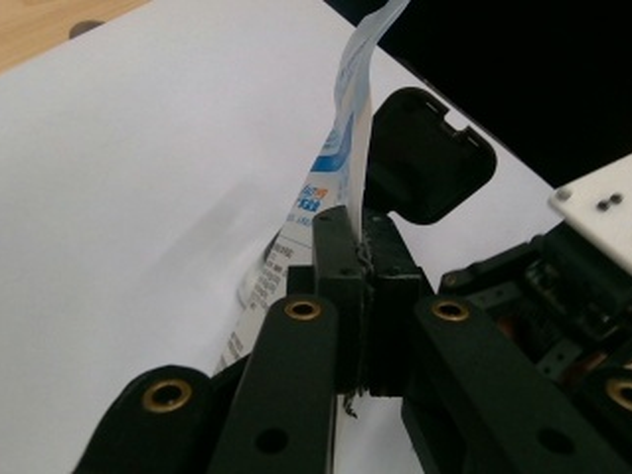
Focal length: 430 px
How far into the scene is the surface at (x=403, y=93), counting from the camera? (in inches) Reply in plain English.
Looks like 9 in.
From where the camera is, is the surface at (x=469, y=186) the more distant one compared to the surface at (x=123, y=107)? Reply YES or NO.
NO
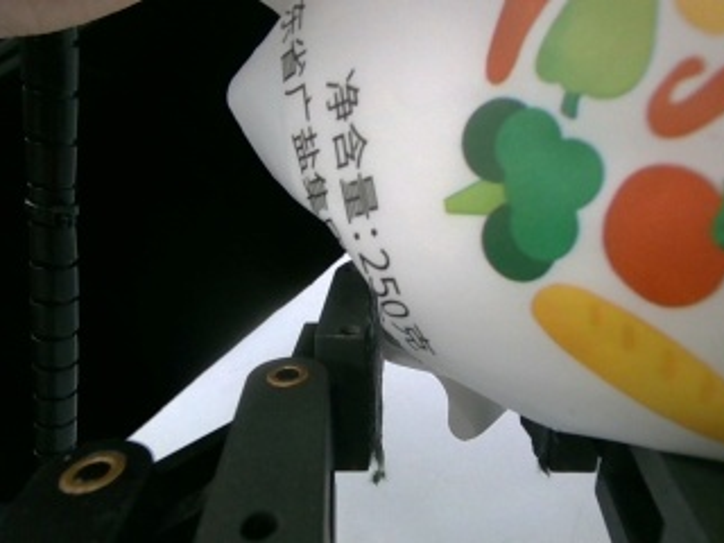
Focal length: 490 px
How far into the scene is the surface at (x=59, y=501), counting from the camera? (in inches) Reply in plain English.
Looks like 2 in.
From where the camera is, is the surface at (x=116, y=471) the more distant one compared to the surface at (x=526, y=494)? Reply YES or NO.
NO
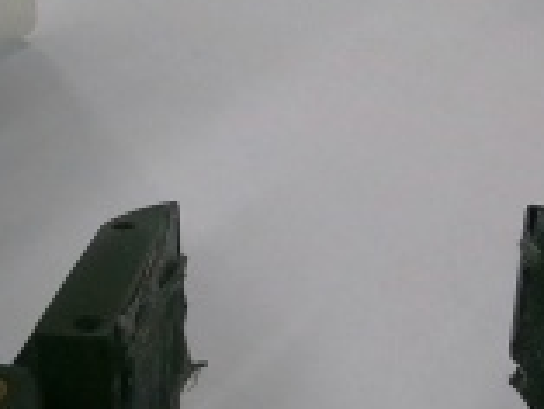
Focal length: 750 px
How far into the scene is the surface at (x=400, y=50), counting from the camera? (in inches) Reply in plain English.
Looks like 9 in.
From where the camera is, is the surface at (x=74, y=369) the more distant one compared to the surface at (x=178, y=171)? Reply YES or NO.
NO
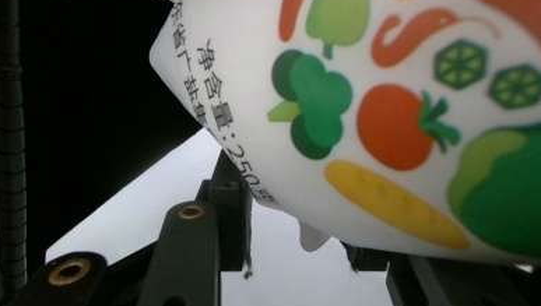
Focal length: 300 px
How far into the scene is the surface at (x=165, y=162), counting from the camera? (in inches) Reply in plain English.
Looks like 15 in.
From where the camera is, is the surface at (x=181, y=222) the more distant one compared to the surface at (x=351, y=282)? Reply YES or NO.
NO
